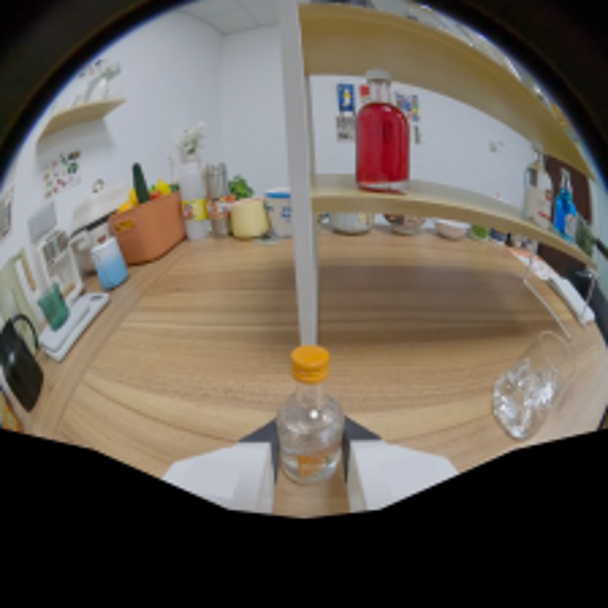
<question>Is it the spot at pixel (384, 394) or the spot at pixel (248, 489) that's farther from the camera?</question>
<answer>The spot at pixel (384, 394)</answer>
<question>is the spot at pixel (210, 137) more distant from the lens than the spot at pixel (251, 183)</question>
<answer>No</answer>
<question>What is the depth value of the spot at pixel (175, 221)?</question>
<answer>0.533 meters</answer>
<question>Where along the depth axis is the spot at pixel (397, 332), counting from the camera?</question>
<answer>0.261 meters</answer>
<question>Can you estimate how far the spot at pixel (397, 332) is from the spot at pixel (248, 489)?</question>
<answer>0.241 meters</answer>
